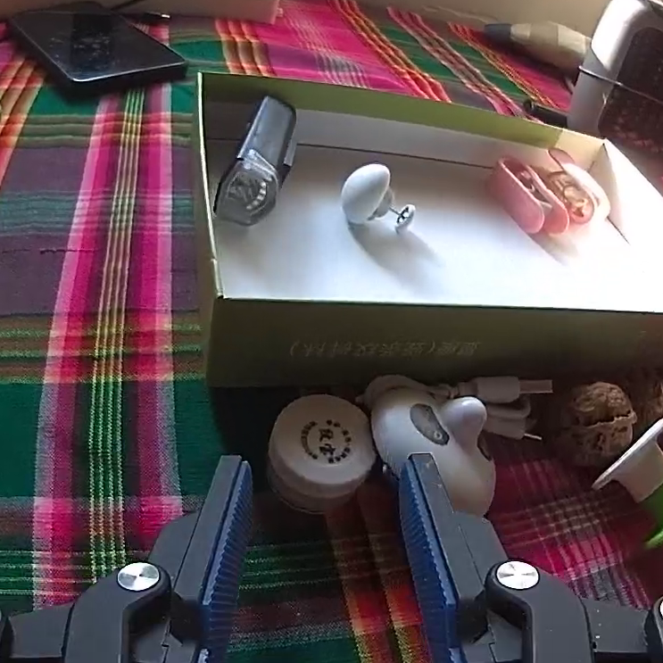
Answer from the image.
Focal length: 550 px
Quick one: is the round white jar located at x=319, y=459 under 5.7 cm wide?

Yes.

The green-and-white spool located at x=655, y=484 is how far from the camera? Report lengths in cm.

14

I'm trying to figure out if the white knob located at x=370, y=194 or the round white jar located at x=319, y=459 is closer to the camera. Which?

round white jar

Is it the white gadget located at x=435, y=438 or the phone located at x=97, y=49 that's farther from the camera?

phone

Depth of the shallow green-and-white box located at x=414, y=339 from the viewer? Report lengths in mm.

155

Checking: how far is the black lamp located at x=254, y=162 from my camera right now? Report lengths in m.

0.19

